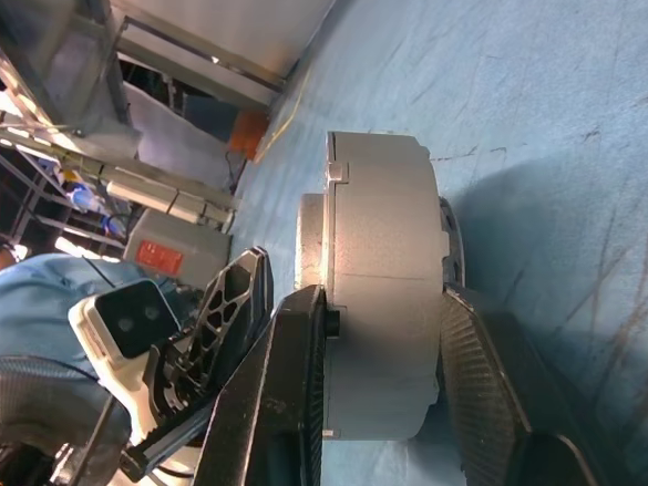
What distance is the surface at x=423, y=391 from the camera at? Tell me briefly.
Close to 10.0 centimeters.

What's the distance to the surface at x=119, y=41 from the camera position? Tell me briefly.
97.3 centimeters from the camera.

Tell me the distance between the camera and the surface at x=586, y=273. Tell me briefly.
Approximately 10.4 centimeters.

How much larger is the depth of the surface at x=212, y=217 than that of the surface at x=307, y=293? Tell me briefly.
It's 94.3 centimeters deeper.

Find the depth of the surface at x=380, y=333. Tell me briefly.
That's 9.5 centimeters.

